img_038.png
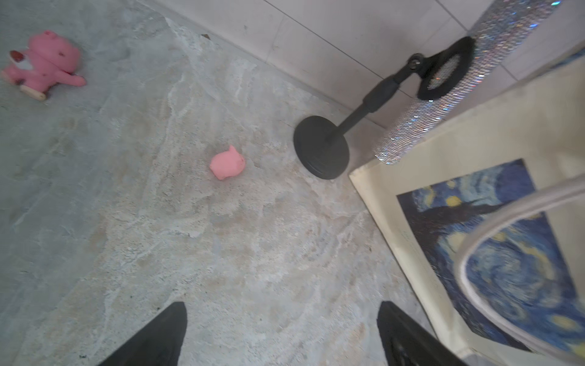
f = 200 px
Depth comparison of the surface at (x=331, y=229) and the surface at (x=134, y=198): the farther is the surface at (x=331, y=229).
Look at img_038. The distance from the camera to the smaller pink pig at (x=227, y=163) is 25.5 centimeters.
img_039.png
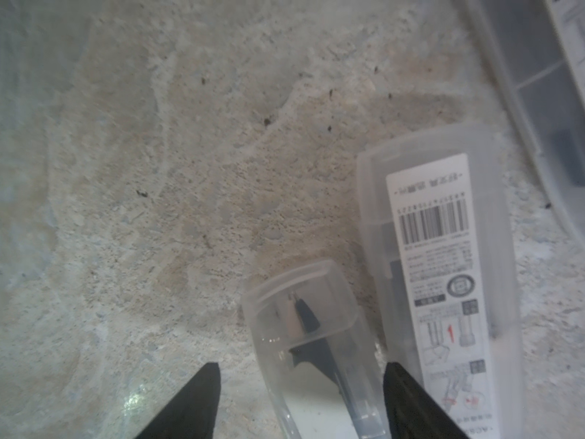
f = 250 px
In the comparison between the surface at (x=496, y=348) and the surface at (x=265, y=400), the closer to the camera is the surface at (x=496, y=348).
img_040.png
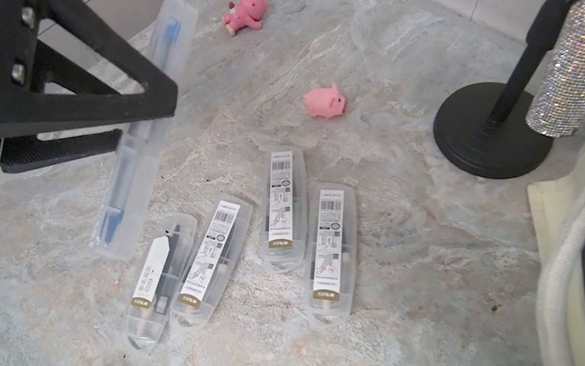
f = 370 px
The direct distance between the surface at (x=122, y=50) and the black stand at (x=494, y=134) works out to 38.2 centimeters.
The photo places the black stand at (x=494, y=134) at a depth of 41.7 centimeters.
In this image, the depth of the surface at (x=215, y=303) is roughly 36.3 centimeters.
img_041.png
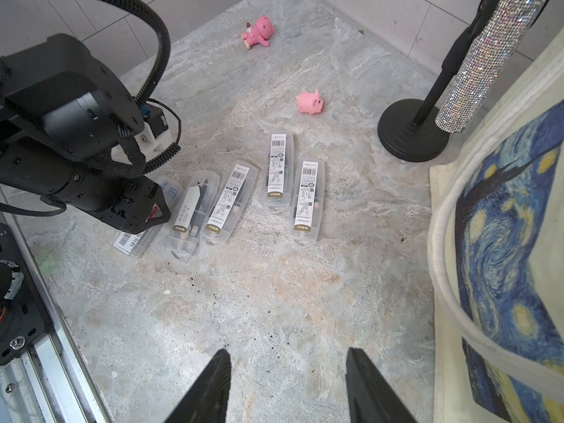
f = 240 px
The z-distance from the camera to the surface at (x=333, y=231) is 36.0 centimeters.
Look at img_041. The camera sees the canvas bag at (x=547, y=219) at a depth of 14.4 centimeters.
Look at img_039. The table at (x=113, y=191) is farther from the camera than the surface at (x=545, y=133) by 2.9 centimeters.
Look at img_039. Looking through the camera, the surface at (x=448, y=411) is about 8.5 centimeters away.
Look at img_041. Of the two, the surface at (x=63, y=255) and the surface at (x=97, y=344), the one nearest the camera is the surface at (x=97, y=344).
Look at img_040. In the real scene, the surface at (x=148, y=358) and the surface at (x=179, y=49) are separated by 28.3 centimeters, point to point.
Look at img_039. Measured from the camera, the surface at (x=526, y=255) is 8.9 centimeters away.
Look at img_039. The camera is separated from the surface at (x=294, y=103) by 9.0 centimeters.
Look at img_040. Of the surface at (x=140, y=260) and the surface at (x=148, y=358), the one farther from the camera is the surface at (x=140, y=260).
